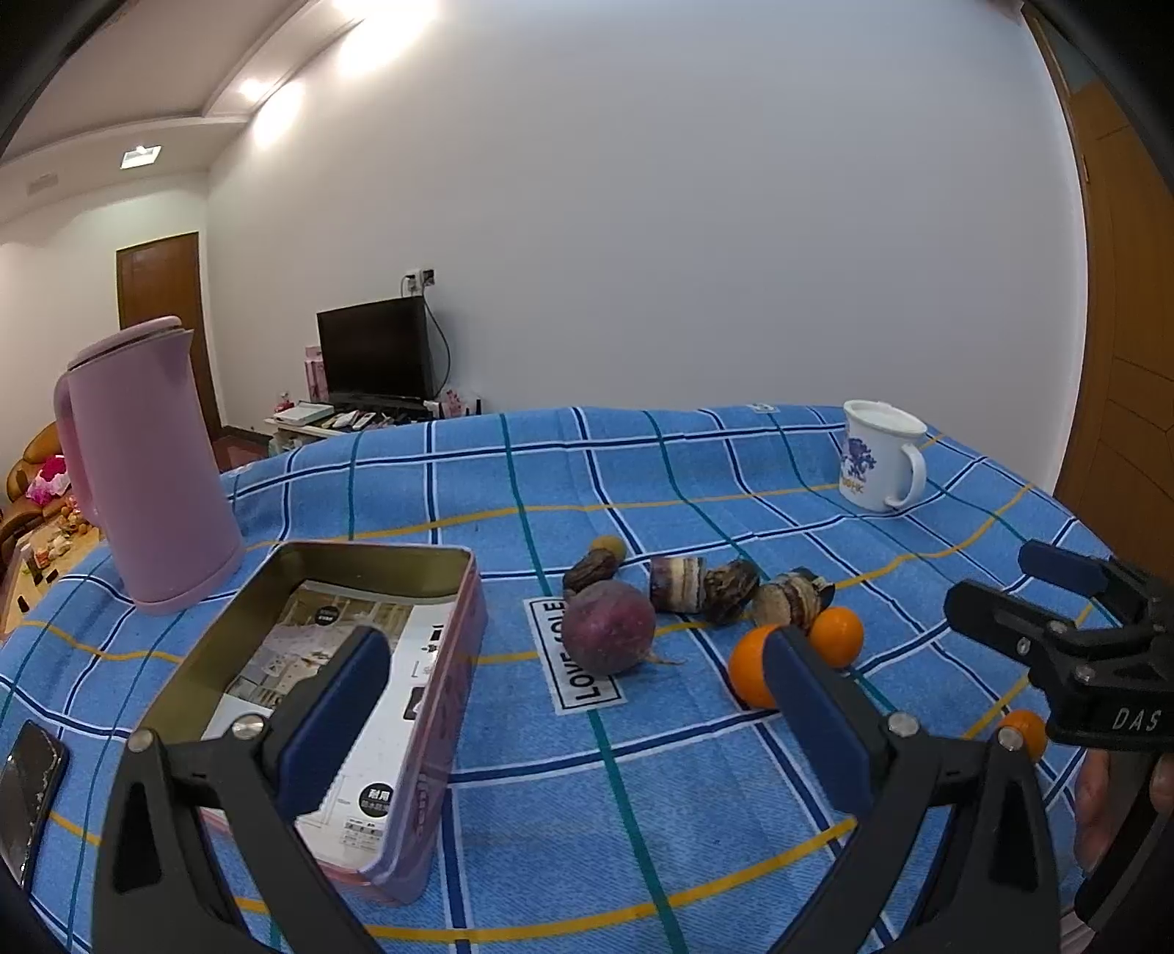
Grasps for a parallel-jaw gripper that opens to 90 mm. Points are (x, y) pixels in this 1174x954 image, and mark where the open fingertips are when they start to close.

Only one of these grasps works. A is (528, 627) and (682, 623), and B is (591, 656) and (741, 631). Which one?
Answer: A

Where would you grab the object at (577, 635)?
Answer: [[555, 629], [663, 655]]

